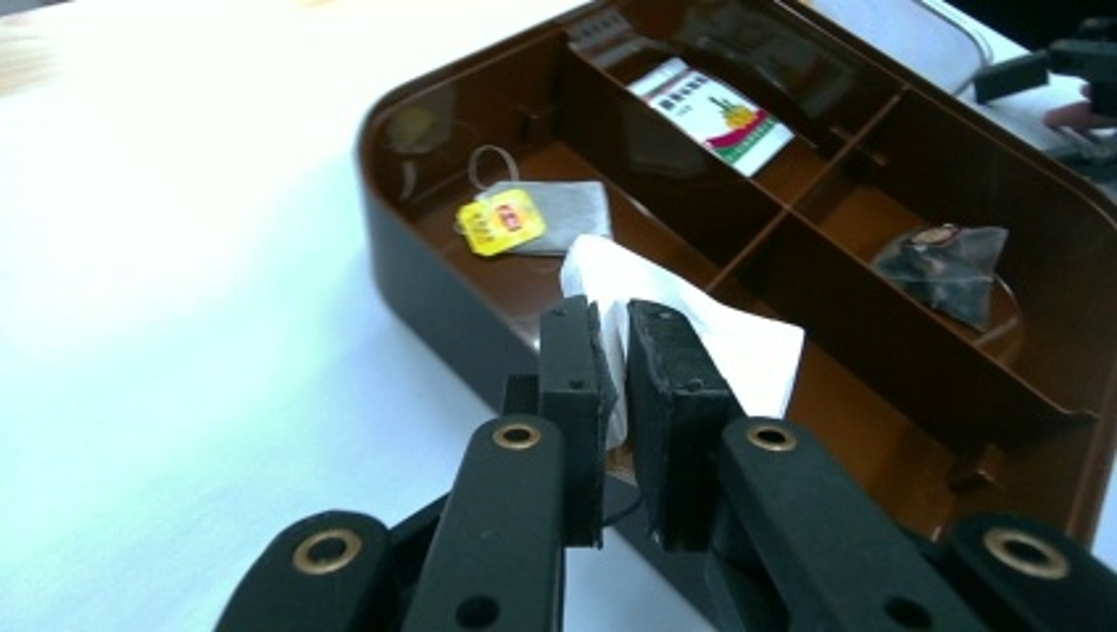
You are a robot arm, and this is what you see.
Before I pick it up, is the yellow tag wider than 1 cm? Yes.
